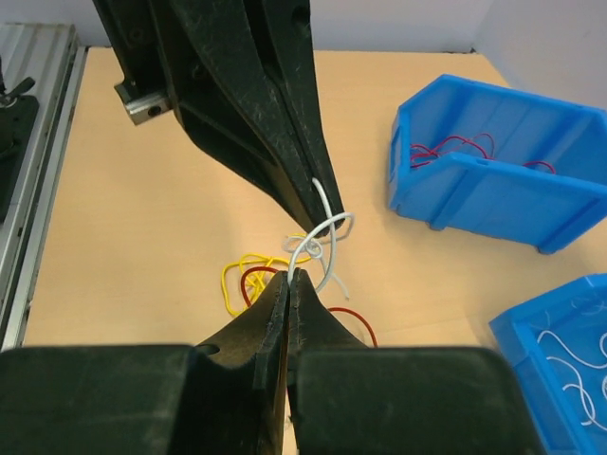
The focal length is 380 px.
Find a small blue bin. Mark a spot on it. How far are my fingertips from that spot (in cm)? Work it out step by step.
Where the fingertips would meet: at (292, 278), depth ≈ 14.9 cm
Small blue bin: at (498, 198), depth ≈ 39.1 cm
Ahead = object depth - fingertip depth = 39.1 - 14.9 = 24.2 cm
Right of the fingertips ≈ 20.8 cm
Down from the fingertips ≈ -5.2 cm
Straight-line distance = √(ahead² + right² + down²) = √(24.2² + 20.8² + (-5.2)²) = 32.3 cm
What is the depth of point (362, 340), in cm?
35.3
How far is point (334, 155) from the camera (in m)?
0.498
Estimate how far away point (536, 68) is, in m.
0.621
